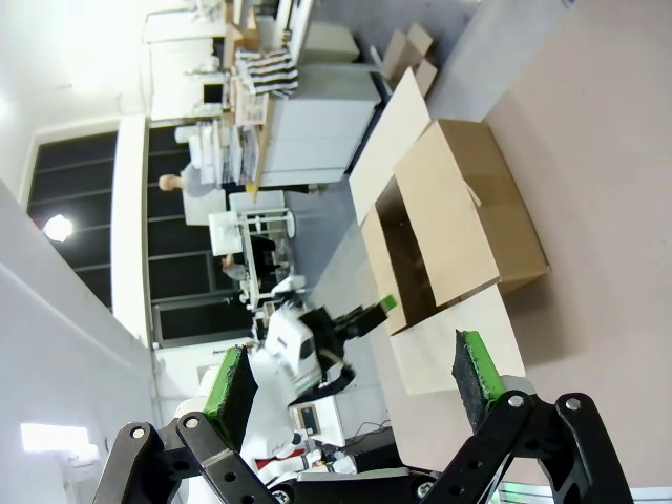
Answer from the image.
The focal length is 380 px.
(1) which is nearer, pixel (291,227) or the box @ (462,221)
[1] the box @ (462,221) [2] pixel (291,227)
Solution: 1
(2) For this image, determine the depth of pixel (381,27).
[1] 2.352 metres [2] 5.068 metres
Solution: 1
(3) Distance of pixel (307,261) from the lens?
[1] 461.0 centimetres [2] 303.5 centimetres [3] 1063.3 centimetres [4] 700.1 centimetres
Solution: 1
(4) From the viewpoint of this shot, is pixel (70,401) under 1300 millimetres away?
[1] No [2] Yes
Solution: 1
